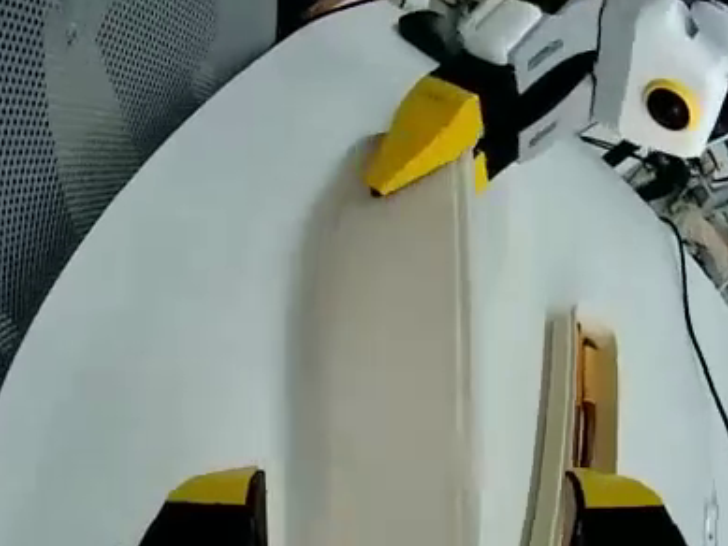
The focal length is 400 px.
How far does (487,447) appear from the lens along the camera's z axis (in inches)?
7.09

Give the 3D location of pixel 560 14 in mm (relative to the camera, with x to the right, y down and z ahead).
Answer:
(73, -105, 117)

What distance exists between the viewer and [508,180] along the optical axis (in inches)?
12.22

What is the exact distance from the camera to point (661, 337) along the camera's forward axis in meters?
0.329

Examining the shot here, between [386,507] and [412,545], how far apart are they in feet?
0.042

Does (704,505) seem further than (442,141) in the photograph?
Yes

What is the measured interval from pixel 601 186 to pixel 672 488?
36.2cm

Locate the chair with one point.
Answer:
[12,143]

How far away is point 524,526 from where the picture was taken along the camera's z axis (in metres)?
0.166

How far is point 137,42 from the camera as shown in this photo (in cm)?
15.4

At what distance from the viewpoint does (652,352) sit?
30.5 centimetres

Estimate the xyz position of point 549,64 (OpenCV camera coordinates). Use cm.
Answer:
(7.3, -8.7, 13.3)

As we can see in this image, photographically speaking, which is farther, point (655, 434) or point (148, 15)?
point (655, 434)

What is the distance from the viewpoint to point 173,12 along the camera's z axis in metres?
0.165

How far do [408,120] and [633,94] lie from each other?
0.345 feet

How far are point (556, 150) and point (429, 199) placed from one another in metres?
0.350

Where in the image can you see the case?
(558, 498)

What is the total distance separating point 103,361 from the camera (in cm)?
12.7

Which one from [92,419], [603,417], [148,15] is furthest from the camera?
[603,417]
